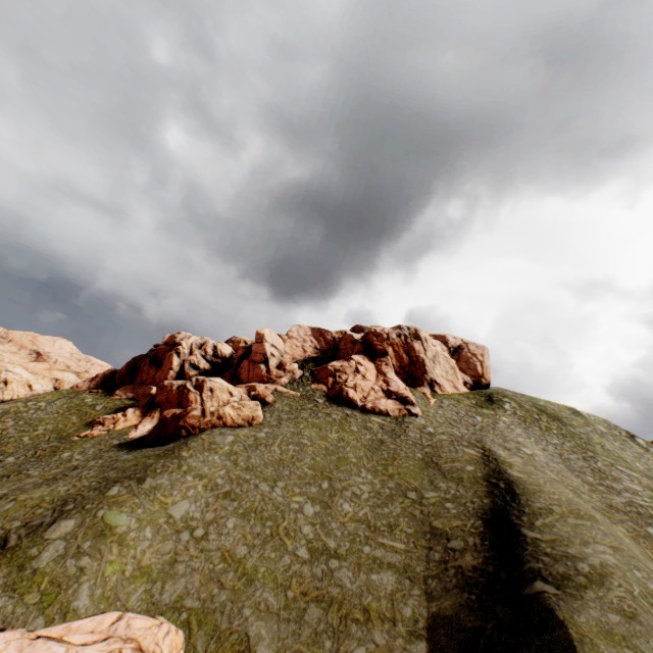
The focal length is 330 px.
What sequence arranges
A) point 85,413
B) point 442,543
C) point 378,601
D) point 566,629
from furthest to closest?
point 85,413, point 442,543, point 378,601, point 566,629

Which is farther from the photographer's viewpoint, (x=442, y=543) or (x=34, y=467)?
(x=34, y=467)

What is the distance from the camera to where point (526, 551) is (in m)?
17.2

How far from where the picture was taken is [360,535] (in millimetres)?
22109

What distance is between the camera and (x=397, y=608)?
1669 centimetres

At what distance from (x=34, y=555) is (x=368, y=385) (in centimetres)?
3593

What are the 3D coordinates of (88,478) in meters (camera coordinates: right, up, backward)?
(-17.95, -11.41, -24.59)

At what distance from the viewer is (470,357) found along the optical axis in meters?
59.7

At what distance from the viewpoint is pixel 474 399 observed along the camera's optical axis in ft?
167

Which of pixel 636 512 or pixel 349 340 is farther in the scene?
pixel 349 340

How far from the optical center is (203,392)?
135 ft

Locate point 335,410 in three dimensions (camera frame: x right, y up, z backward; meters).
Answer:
(1.08, -10.48, -40.66)

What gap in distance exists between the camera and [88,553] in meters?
17.7

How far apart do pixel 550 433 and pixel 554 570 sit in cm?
3529

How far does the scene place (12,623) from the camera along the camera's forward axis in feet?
46.7

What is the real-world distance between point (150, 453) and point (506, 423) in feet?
140

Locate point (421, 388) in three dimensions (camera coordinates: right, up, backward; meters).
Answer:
(14.75, -9.54, -50.47)

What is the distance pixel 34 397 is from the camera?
45812 mm

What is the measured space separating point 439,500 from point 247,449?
16.7m

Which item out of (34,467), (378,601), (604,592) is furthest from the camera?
(34,467)

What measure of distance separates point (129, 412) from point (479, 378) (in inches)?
2152

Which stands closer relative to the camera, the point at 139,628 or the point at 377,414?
the point at 139,628

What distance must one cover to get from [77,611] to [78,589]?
1010 mm
